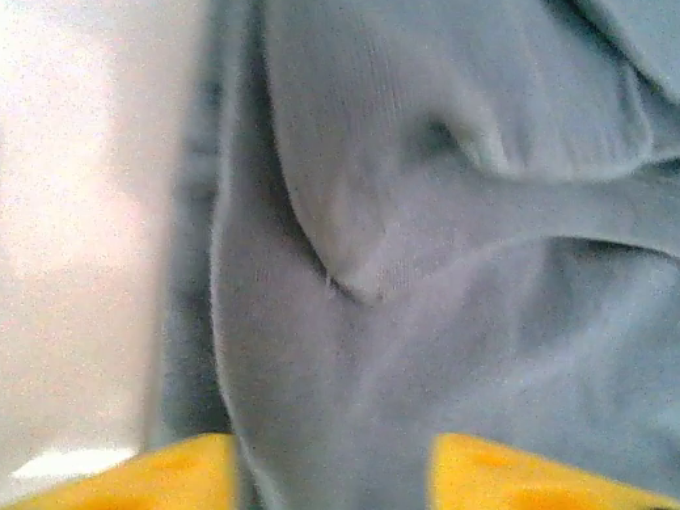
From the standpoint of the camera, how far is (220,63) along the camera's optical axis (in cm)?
11.0

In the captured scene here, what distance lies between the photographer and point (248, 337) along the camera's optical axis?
12.4 cm

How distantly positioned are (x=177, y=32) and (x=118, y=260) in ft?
0.15

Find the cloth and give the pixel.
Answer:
(429,282)

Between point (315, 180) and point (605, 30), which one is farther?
point (605, 30)

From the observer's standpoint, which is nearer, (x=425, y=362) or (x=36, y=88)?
(x=36, y=88)

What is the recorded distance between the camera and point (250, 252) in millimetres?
123

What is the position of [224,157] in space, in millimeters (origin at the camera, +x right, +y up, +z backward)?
(-26, 22, -115)

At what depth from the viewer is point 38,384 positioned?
0.306 feet

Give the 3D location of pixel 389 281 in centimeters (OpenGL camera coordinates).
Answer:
(1.5, -0.8, -15.3)

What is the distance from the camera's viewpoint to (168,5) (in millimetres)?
100

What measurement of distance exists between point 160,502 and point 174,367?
4.6 centimetres

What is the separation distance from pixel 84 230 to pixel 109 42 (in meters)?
0.04

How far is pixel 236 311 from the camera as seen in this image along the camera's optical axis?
12.1cm

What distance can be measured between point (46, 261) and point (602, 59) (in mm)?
220

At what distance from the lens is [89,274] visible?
97mm

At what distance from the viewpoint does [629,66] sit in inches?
8.90
